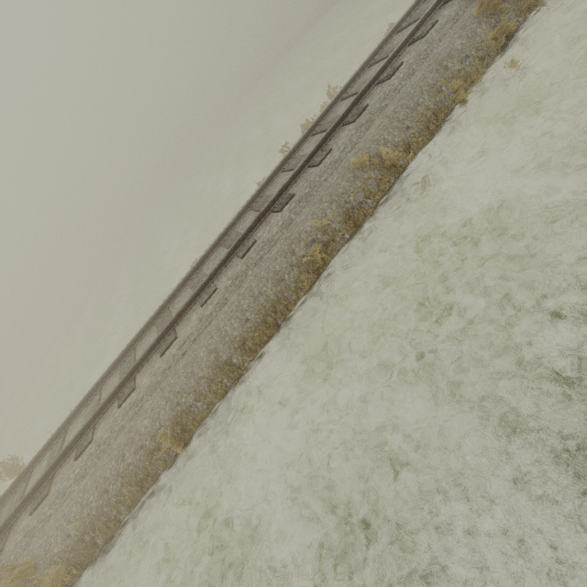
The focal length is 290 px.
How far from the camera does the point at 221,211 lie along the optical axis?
55.5ft

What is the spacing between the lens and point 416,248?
517 centimetres

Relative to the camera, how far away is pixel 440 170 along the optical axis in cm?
582

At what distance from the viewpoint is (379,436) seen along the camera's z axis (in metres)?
3.73

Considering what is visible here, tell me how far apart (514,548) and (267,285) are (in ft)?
15.1

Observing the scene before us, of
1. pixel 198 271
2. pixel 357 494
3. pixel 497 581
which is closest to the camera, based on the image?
pixel 497 581

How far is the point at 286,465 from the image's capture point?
14.4 feet

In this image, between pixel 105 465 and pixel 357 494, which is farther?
pixel 105 465

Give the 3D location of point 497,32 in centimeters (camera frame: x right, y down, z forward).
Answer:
(411, -525, 591)

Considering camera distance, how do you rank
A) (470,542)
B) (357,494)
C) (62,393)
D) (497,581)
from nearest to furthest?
(497,581) → (470,542) → (357,494) → (62,393)

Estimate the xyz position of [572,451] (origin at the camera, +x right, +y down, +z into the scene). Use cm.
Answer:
(244, 138, 256)

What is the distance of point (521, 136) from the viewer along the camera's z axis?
199 inches

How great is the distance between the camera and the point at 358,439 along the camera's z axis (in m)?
3.88

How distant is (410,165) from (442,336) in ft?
11.9

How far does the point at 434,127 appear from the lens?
19.2 feet

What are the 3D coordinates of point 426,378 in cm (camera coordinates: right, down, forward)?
(171, 109, 375)

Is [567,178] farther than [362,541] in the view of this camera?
Yes

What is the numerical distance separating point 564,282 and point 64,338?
3455 cm

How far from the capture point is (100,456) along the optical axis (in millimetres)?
6016

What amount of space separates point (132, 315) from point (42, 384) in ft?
39.9

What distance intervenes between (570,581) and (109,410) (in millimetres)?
7822

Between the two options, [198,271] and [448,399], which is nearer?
[448,399]
